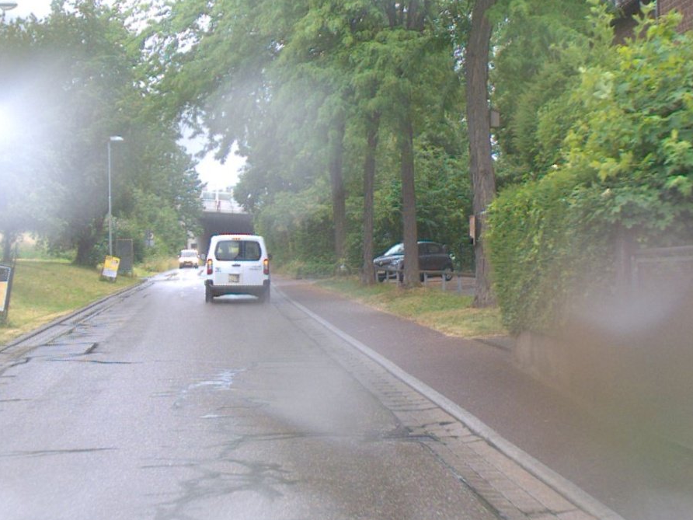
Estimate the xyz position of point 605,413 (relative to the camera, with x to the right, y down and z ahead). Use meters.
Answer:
(2.24, 1.26, 10.87)

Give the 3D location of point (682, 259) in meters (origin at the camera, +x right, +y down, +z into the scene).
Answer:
(2.53, -0.01, 9.45)

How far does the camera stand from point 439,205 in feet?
197

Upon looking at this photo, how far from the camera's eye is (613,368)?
1078cm

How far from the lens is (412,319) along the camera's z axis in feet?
79.2

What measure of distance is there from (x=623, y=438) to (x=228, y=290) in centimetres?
2456

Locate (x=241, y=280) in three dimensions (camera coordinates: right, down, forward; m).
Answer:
(-2.82, 0.51, 33.64)

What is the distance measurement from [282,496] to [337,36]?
1091 inches

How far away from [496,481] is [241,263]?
25710mm

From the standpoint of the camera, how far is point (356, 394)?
515 inches

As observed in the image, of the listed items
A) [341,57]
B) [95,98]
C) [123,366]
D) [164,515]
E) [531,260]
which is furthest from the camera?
[95,98]

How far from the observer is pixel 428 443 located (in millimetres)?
9804

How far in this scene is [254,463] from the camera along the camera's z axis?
9.00 meters

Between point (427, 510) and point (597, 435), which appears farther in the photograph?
point (597, 435)

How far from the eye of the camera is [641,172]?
10514mm

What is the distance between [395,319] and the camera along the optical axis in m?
24.1

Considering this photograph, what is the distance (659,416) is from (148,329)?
50.6ft

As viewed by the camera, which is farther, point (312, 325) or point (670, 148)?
point (312, 325)

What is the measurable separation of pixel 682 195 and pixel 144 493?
509 cm

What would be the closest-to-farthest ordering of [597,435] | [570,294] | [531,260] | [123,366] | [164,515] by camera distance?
[164,515] → [597,435] → [570,294] → [531,260] → [123,366]

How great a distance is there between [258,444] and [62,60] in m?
54.5

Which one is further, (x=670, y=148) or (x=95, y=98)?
(x=95, y=98)

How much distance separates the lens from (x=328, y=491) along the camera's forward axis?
795 cm
